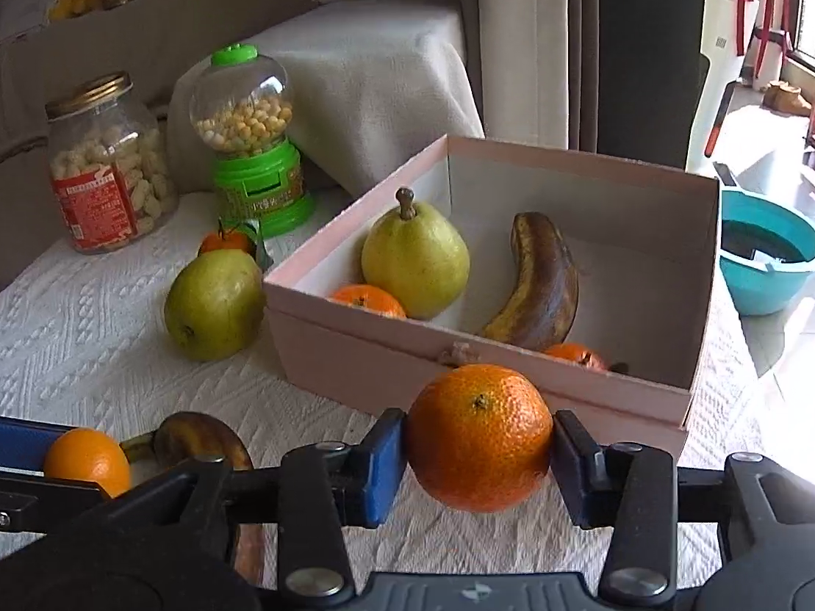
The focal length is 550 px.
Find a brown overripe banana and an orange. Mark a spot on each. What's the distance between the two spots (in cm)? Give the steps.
Brown overripe banana: at (537, 315), depth ~ 27.1 cm
Orange: at (480, 424), depth ~ 11.9 cm
Difference across the image ~ 3.5 cm
Depth difference = 27.1 - 11.9 = 15.2 cm
Distance = sqrt(difference across the image**2 + depth difference**2) = sqrt(3.5**2 + 15.2**2) = 15.6 cm
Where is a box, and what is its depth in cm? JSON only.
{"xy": [639, 229], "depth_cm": 35.5}
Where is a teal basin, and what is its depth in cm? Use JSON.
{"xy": [766, 285], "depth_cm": 104.0}
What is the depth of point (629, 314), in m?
0.316
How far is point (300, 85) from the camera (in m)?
0.391
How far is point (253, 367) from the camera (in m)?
0.289
